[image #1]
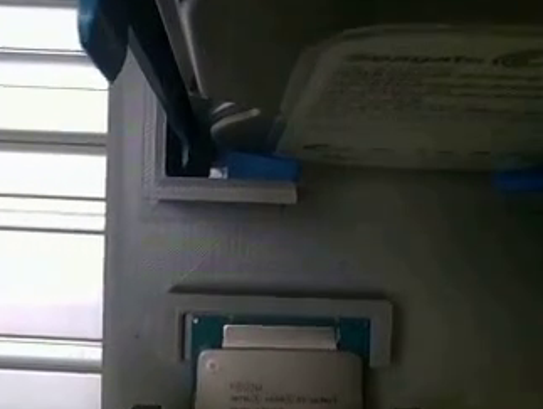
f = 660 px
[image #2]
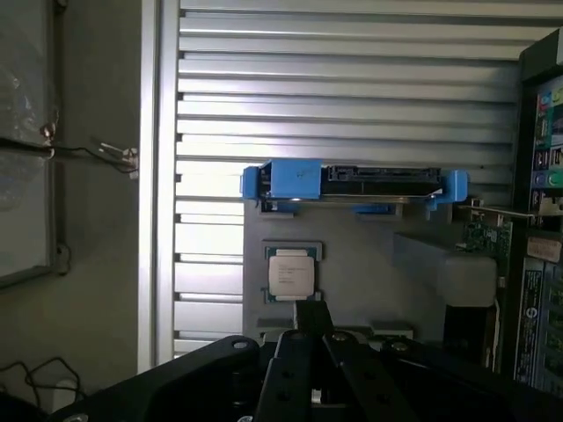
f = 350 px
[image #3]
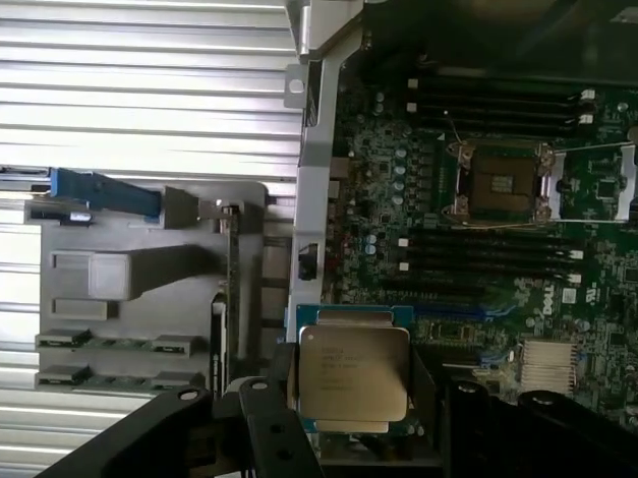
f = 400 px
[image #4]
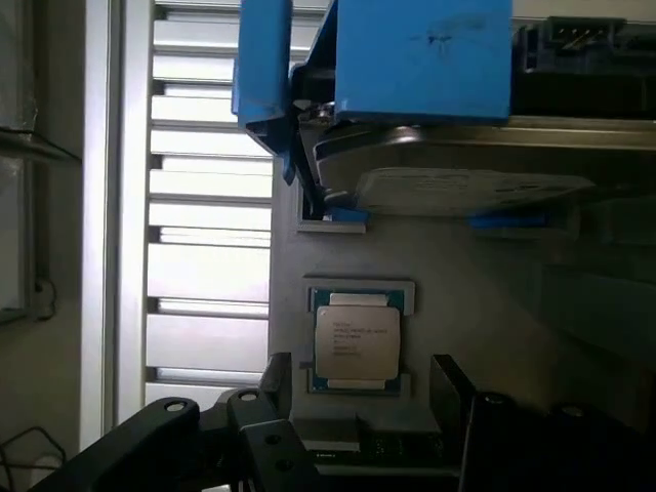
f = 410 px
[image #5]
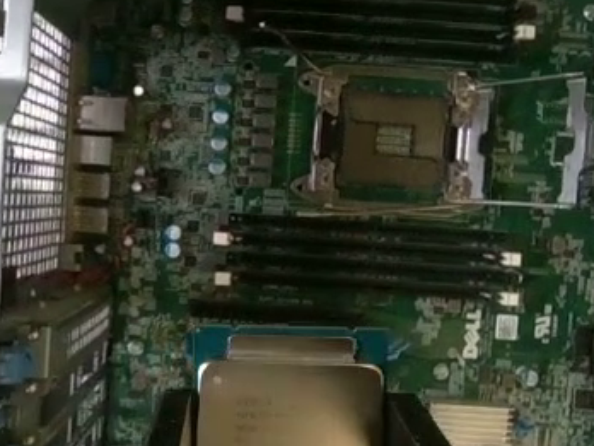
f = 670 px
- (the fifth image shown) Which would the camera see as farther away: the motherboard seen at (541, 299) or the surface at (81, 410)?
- the motherboard seen at (541, 299)
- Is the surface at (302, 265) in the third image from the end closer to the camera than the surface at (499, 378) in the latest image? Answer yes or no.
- yes
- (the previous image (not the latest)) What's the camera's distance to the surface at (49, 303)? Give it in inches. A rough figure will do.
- 42 inches
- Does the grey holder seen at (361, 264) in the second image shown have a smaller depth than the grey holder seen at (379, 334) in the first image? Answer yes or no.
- no
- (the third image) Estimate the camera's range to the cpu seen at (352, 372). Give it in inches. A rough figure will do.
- 5 inches
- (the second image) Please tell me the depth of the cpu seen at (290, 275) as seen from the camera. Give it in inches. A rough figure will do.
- 13 inches
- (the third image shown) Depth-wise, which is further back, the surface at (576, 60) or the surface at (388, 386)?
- the surface at (576, 60)
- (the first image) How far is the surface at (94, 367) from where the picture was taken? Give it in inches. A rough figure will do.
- 7 inches
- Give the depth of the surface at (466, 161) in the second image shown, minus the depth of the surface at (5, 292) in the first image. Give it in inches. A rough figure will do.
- 6 inches
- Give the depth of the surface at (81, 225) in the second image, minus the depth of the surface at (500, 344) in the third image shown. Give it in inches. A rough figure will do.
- 32 inches
